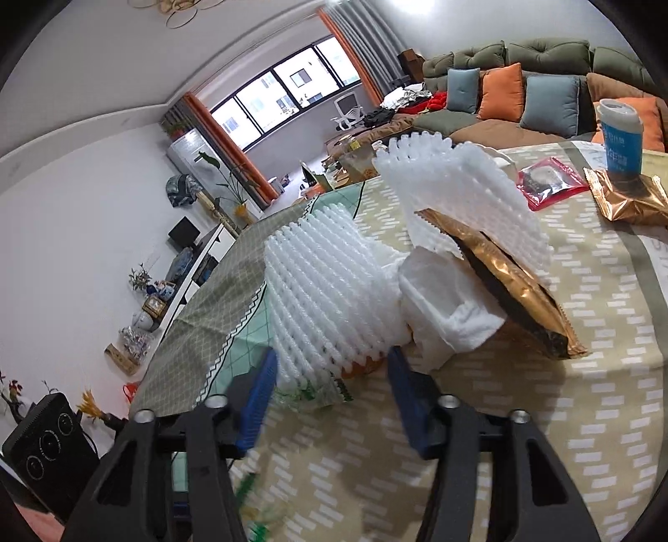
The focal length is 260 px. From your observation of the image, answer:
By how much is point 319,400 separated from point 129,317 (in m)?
2.22

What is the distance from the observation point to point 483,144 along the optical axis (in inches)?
36.96

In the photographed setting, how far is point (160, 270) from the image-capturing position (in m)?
2.12

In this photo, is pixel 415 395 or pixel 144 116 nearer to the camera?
pixel 415 395

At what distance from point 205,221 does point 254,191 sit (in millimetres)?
852

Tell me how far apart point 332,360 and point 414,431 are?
2.28 inches

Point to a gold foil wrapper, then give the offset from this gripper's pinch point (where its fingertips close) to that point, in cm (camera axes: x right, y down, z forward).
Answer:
(514, 288), offset (6.6, -3.6, -5.3)

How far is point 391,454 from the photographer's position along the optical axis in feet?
0.35

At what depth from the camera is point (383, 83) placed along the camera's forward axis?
254.2 cm

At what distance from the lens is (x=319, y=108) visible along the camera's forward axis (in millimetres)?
3726

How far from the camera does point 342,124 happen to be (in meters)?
3.42

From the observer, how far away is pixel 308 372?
0.12 m

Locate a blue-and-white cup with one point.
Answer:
[620,138]

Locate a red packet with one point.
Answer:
(547, 184)

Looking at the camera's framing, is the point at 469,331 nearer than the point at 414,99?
Yes

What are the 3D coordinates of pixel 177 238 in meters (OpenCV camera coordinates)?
(-1.658, -0.530, 2.416)

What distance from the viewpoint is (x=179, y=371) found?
269 mm

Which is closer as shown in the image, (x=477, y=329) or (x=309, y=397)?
(x=477, y=329)

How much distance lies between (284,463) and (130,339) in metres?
1.99

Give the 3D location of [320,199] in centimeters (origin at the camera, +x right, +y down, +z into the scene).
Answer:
(-1.3, -13.0, 36.5)
